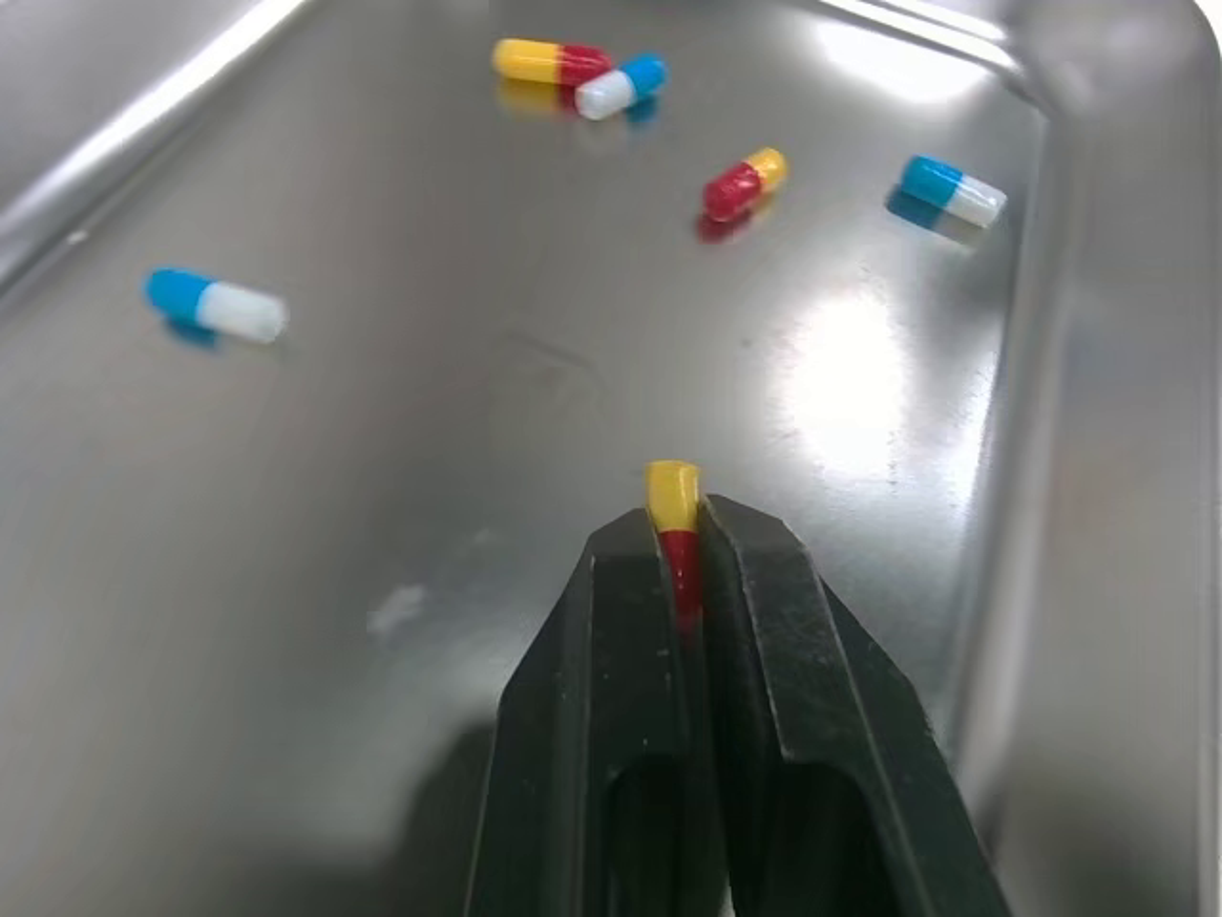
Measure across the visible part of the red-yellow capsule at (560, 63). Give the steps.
Physical size ≈ 2.4 cm
Edge pixels: (493, 56), (610, 69)
Apparent size = √((610 - 493)² + (69 - 56)²) = 118 px
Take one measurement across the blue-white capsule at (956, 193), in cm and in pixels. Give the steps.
Physical size ≈ 2.0 cm
Edge pixels: (906, 168), (1000, 215)
Apparent size = √((1000 - 906)² + (215 - 168)²) = 105 px
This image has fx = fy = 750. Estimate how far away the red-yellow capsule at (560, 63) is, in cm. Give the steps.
Distance from the camera = focal length × physical size / apparent size = 750 × 2.4 / 118 = 15.3 cm
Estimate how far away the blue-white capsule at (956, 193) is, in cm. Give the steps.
Distance from the camera = focal length × physical size / apparent size = 750 × 2.0 / 105 = 14.3 cm
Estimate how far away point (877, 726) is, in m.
0.061
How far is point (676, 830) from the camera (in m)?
0.060
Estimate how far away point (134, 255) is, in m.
0.123
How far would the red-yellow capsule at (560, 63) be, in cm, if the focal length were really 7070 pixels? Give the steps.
Distance from the camera = focal length × physical size / apparent size = 7070 × 2.4 / 118 = 143.8 cm
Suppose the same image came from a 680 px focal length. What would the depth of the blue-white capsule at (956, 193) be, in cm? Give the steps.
Distance from the camera = focal length × physical size / apparent size = 680 × 2.0 / 105 = 13.0 cm
